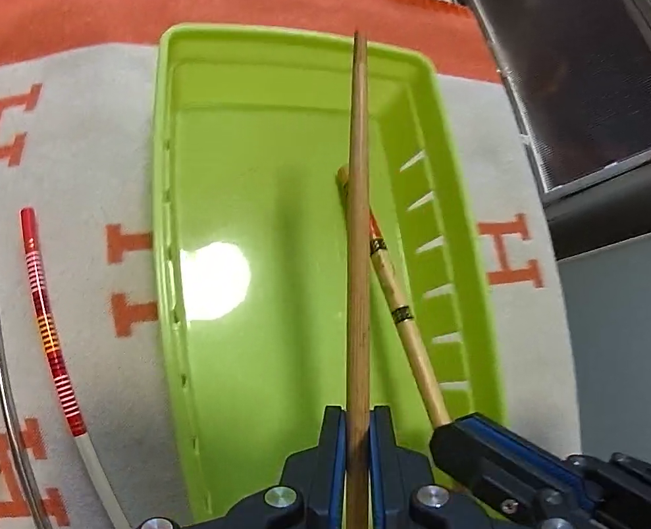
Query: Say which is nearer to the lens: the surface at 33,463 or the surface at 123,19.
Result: The surface at 33,463.
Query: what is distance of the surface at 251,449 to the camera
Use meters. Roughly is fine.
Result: 0.14 meters.
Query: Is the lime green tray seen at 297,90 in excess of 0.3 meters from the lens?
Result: No.
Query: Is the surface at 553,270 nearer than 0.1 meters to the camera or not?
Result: No.
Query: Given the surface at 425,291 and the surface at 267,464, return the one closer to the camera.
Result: The surface at 267,464.
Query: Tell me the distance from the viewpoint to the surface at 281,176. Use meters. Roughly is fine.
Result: 0.17 meters.
